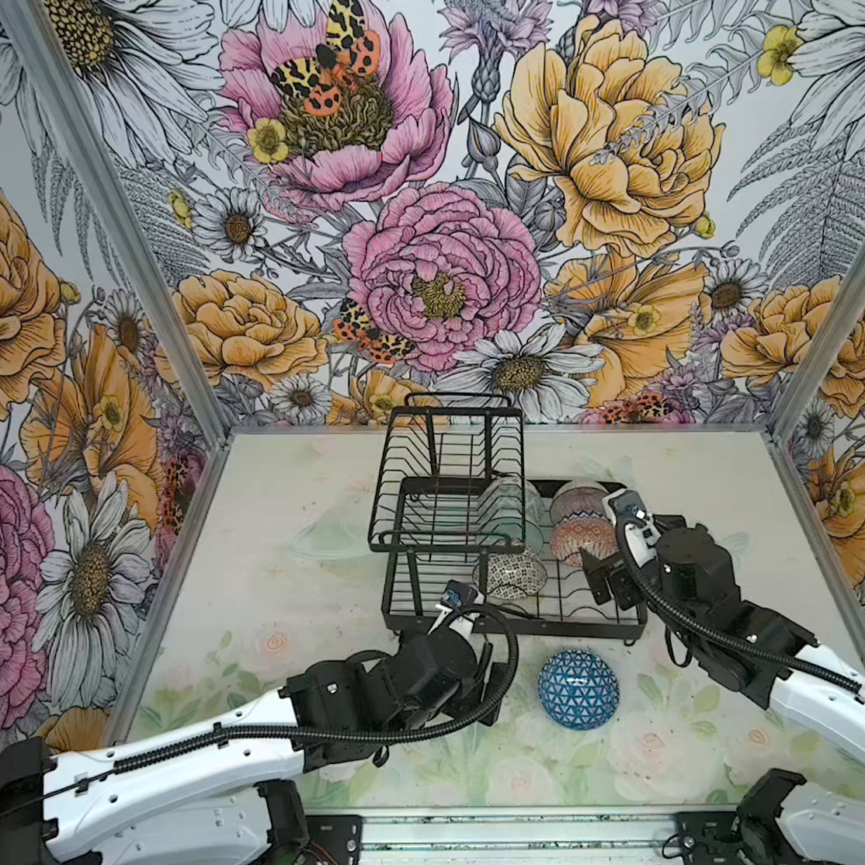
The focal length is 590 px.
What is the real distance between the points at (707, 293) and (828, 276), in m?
0.201
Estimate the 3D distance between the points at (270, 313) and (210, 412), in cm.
27.6
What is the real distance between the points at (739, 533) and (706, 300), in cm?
42.3
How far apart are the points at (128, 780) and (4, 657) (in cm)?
40.4
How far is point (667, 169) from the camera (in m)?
0.889
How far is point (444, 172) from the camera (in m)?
0.889
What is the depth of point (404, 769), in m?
0.816
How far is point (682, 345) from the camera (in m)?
1.130
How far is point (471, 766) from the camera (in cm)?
82.1
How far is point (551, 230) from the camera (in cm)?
95.9
